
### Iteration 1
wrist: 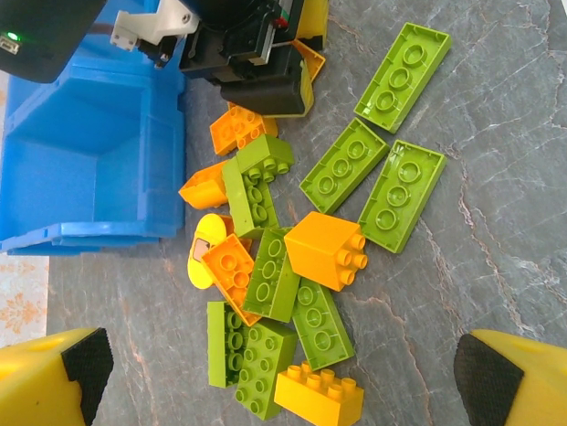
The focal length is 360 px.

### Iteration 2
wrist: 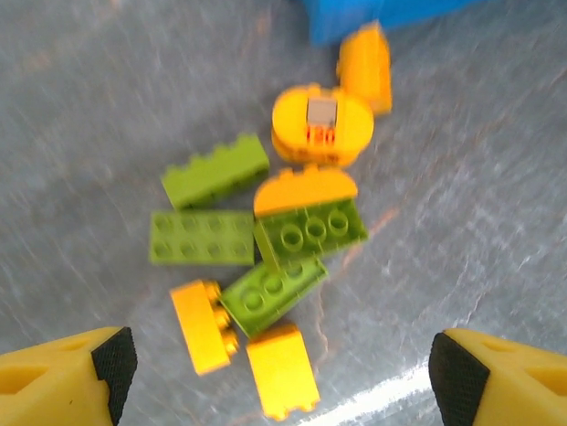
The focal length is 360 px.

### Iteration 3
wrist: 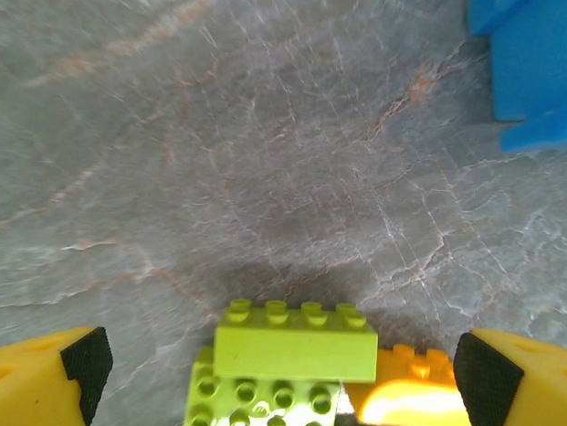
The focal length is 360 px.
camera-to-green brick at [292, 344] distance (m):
0.14
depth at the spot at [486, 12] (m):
0.16
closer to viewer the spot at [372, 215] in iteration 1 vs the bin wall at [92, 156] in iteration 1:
spot at [372, 215] in iteration 1
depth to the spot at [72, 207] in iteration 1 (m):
0.48
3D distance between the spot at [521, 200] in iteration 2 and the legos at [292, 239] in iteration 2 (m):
0.17
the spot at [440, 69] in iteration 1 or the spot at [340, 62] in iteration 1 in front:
spot at [440, 69] in iteration 1
